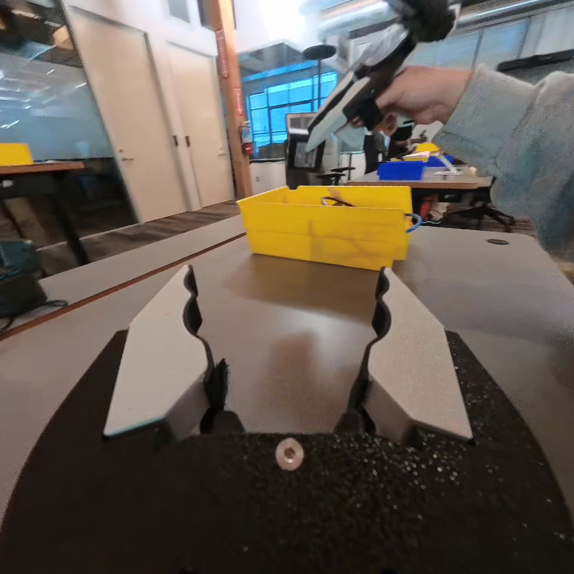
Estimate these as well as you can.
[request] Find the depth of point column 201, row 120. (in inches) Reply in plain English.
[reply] Along the camera's viewing axis, point column 201, row 120 is 167.8 in out.
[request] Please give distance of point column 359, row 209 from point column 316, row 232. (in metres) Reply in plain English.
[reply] Straight-line distance, point column 359, row 209 to point column 316, row 232: 0.077 m.
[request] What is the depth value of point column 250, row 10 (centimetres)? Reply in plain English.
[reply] The depth of point column 250, row 10 is 372.9 cm.
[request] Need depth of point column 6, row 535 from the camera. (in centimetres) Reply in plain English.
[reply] Seen from the camera, point column 6, row 535 lies at a depth of 4.2 cm.
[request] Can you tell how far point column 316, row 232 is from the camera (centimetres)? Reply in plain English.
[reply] The range from the camera to point column 316, row 232 is 39.8 cm.
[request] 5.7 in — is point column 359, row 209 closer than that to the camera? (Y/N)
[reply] N
